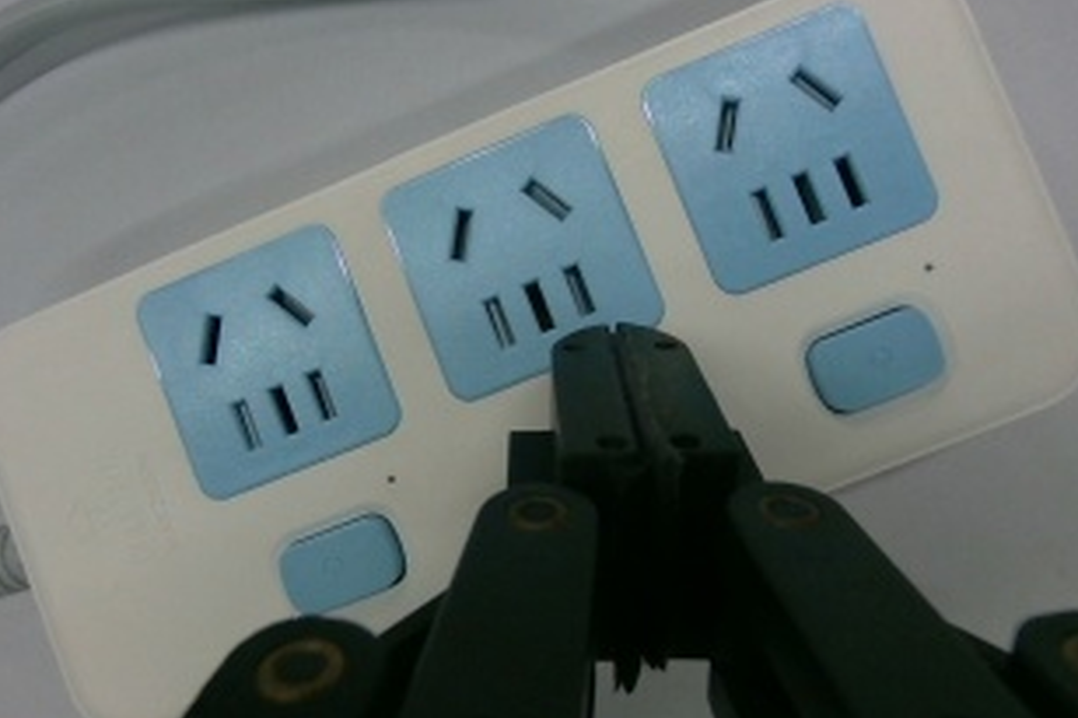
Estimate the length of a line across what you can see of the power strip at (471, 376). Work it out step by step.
Actual span ≈ 16.4 cm
Edges: (24, 556), (1028, 154)
Span in the image = sqrt((1028 - 24)^2 + (556 - 154)^2) = 1081 px
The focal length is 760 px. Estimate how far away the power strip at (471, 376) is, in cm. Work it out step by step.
Depth = focal length * actual span / span in the image = 760 * 16.4 / 1081 = 11.5 cm
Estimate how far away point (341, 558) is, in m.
0.11
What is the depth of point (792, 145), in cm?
11.0
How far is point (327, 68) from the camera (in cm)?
14.7
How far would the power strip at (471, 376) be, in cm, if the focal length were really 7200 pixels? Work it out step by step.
Depth = focal length * actual span / span in the image = 7200 * 16.4 / 1081 = 109.2 cm
